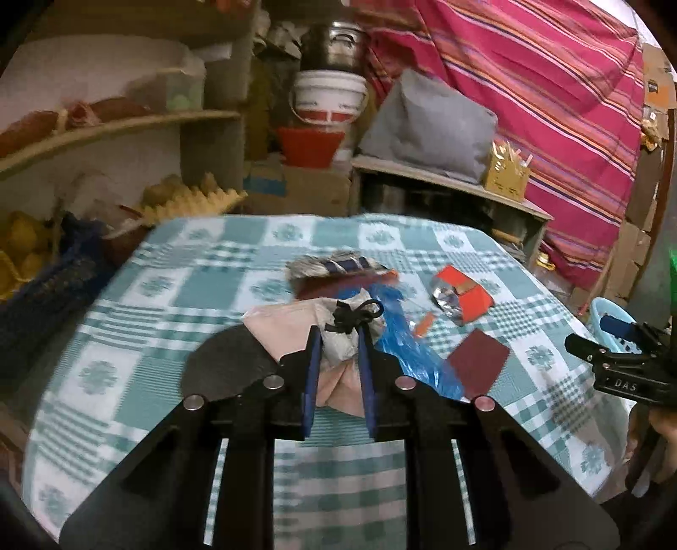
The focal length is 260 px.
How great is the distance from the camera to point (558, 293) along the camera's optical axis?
1.321 meters

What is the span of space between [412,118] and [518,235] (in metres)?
0.602

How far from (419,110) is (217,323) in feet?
2.959

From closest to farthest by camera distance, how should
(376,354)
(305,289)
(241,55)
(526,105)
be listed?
1. (376,354)
2. (305,289)
3. (241,55)
4. (526,105)

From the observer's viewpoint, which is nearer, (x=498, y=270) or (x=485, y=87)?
(x=498, y=270)

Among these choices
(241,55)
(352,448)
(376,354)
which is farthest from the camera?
(241,55)

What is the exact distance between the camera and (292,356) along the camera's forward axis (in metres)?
0.092

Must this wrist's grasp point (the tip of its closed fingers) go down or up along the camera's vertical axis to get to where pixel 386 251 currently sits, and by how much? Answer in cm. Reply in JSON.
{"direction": "up", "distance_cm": 6.4}

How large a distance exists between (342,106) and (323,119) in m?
0.087

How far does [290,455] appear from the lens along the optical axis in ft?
0.481

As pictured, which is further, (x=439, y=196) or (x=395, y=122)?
(x=439, y=196)

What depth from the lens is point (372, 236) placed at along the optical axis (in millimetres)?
462

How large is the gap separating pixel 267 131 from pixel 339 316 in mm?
979

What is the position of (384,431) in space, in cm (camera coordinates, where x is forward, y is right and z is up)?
(6.3, 1.3, -4.6)

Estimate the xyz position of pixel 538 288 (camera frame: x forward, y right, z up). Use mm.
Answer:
(367, 358, -34)

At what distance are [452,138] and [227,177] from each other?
0.776m

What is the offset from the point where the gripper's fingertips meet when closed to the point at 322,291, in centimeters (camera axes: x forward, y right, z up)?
(14.5, -1.7, 1.2)

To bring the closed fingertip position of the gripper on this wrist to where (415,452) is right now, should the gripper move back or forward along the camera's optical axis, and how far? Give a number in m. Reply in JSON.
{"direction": "back", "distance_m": 0.081}

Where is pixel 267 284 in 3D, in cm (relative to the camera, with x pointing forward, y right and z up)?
(31.7, -8.8, -1.9)

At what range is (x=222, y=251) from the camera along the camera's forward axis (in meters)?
0.367

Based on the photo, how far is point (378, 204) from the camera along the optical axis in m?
0.964

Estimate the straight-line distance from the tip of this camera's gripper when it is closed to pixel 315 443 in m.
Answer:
0.096

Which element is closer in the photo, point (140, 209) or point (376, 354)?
point (376, 354)

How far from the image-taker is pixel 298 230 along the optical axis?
443 millimetres

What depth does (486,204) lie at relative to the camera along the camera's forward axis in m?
0.974

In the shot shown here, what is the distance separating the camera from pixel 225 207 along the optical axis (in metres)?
0.661

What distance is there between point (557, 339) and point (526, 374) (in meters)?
0.112
